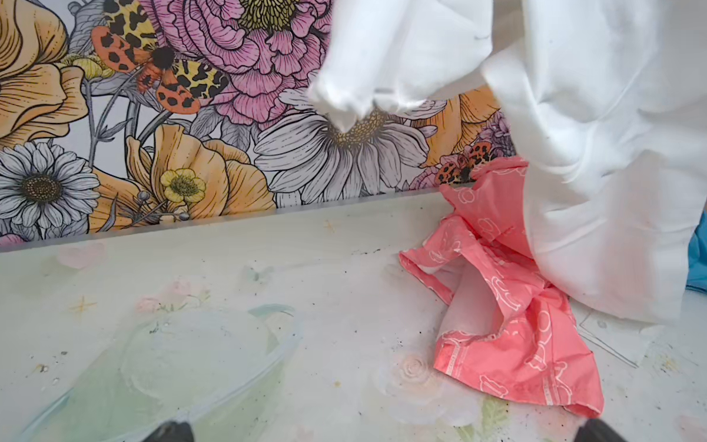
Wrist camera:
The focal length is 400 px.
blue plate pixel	not in view
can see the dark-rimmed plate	nope
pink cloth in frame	yep
